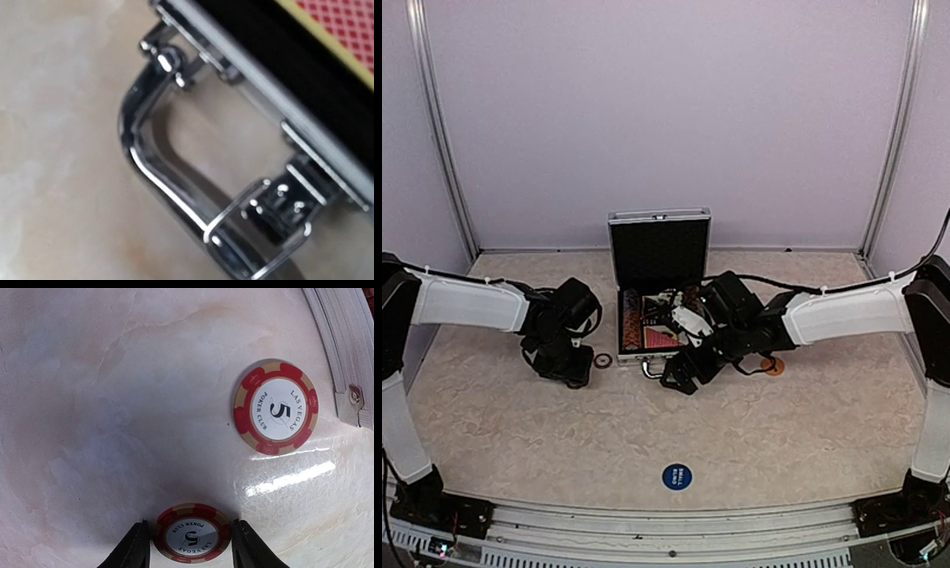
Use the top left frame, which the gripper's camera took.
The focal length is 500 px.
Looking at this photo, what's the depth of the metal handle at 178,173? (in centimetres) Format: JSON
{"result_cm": 14.7}
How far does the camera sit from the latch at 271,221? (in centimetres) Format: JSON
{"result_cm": 12.9}
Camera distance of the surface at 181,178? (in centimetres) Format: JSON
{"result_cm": 14.5}
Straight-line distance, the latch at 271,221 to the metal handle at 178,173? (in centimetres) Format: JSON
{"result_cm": 3.3}
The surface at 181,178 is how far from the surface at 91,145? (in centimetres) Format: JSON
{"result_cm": 3.3}
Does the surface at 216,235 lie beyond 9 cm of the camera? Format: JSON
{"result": true}
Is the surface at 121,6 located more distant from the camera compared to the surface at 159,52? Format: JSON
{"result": true}
